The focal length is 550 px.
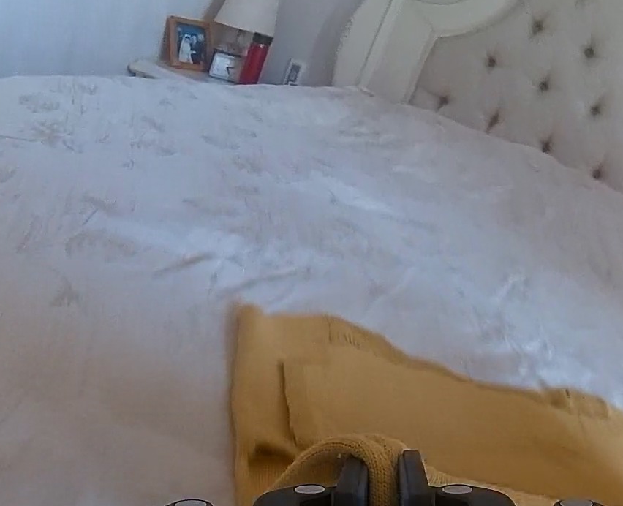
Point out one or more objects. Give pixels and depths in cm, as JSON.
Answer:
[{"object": "red bottle", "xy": [255, 58], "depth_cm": 153.8}, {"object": "mustard-yellow knitted garment", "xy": [465, 414], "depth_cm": 38.7}, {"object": "white bedspread", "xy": [99, 232], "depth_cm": 45.1}]

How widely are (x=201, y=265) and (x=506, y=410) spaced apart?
0.924 ft

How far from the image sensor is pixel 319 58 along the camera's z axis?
1731 mm

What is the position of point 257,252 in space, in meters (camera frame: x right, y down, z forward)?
(-0.050, -0.001, 0.510)

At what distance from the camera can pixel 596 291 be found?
80.7cm

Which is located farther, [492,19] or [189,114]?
[492,19]

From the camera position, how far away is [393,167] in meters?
1.029

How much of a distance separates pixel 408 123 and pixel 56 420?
3.619 ft

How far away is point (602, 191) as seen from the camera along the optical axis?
44.93 inches

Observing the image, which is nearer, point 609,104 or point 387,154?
point 387,154

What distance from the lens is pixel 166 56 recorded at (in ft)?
5.547

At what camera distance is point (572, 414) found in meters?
0.436

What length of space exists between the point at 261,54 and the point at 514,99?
731 mm

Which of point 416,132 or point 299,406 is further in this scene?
point 416,132

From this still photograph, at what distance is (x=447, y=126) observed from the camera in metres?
1.312

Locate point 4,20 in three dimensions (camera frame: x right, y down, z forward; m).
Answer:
(-0.815, -0.635, 1.166)

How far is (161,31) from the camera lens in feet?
5.465

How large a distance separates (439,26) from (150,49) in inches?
35.99
